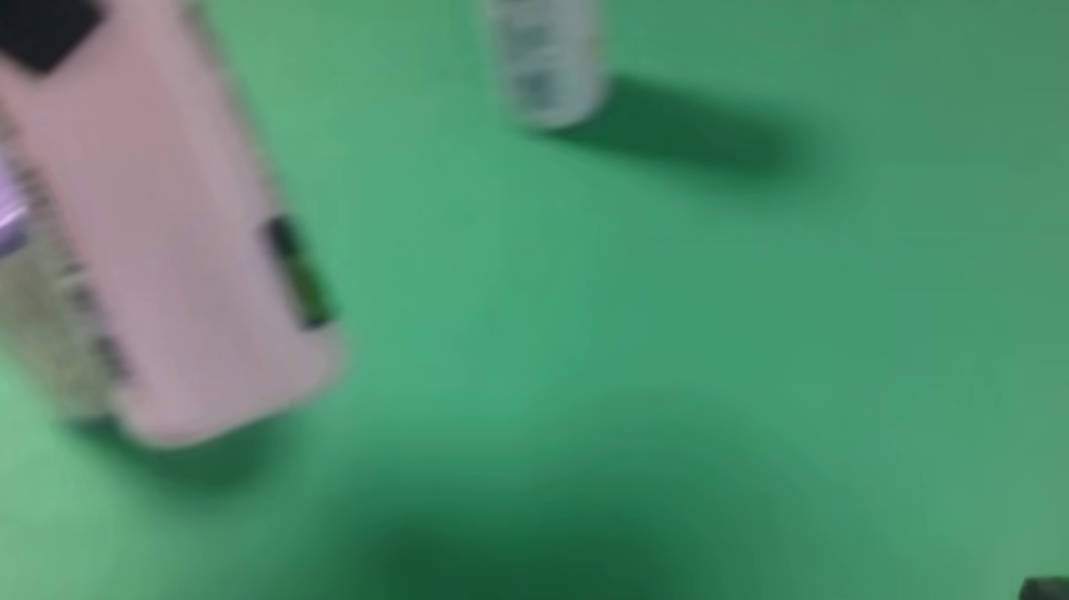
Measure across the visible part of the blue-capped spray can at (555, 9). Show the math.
True span ≈ 4.6 cm
Opposite edges: (489, 19), (599, 3)
Span in pixels = √((599 − 489)² + (19 − 3)²) = 111 px
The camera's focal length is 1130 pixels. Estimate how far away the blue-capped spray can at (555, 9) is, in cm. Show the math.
Distance from the camera = focal length × true span / span in pixels = 1130 × 4.6 / 111 = 46.8 cm
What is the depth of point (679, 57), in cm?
55.1
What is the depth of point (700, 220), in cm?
48.6
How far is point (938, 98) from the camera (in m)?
0.517
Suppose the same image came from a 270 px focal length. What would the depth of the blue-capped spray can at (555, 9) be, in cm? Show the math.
Distance from the camera = focal length × true span / span in pixels = 270 × 4.6 / 111 = 11.2 cm
